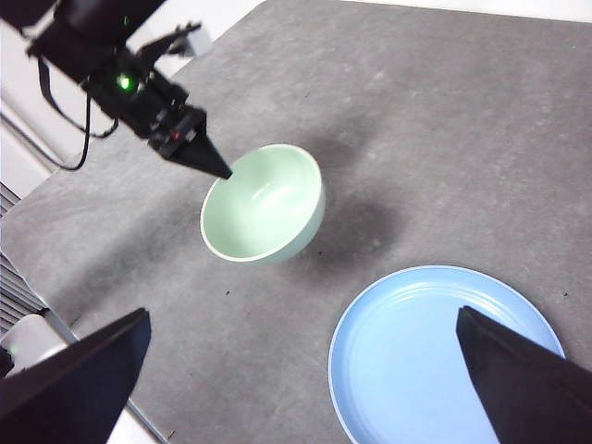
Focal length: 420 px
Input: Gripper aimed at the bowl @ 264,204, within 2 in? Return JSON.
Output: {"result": false}
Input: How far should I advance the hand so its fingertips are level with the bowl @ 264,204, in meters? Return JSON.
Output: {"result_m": 0.356}
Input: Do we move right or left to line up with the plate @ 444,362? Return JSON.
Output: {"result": "right"}
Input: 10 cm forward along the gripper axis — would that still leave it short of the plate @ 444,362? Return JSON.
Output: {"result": true}
